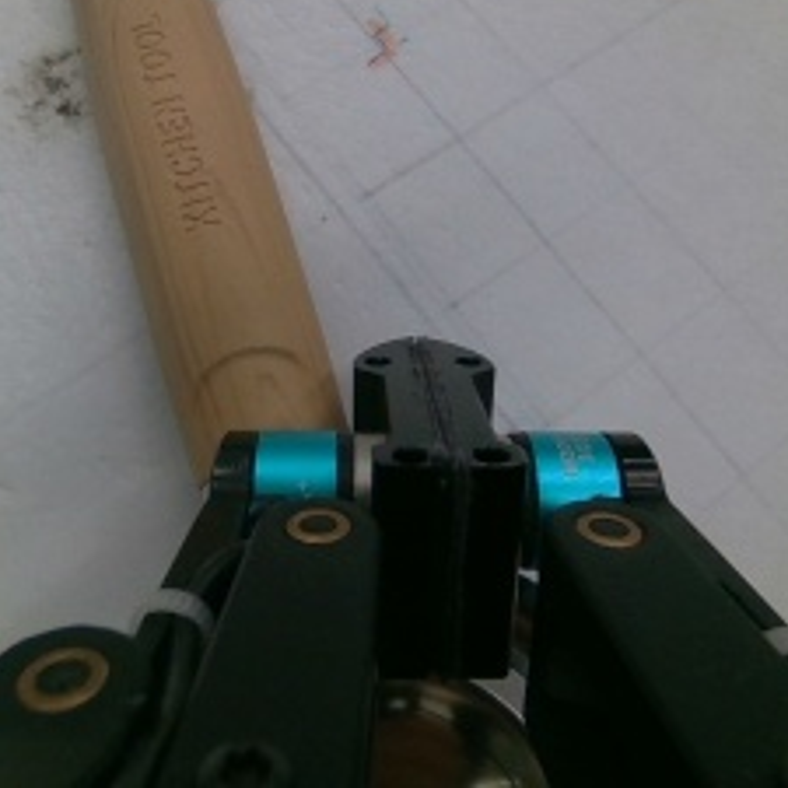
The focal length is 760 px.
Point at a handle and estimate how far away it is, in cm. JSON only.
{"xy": [204, 211], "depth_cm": 11.8}
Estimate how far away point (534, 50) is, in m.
0.142
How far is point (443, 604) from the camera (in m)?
0.079
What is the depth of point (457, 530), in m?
0.078
